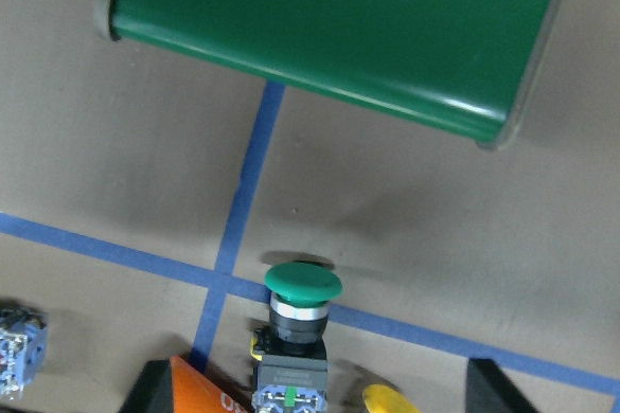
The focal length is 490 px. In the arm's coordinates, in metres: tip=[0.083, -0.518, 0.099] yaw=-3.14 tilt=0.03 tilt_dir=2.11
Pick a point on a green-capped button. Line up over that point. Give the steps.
Green-capped button: at (303, 284)
Where the gripper would land: (307, 294)
Offset right in the picture ≈ -0.001 m
Offset up in the picture ≈ 0.004 m
Picture right, in the arm's axes = (cos(yaw), sin(yaw)) = (cos(-3.14), sin(-3.14)) = (-1.000, -0.002)
Picture up, in the arm's axes = (-sin(yaw), cos(yaw)) = (0.002, -1.000)
Move = offset right · picture right + offset up · picture up = -0.001 · (-1.000, -0.002) + 0.004 · (0.002, -1.000) = (0.001, -0.004) m
New position = tip + move = (0.083, -0.518) + (0.001, -0.004) = (0.084, -0.522) m
Length of the move = √(0.001² + (-0.004)²) = 0.004 m
Lined up before moving (within 0.02 m)? 0.004 < 0.02, so yes
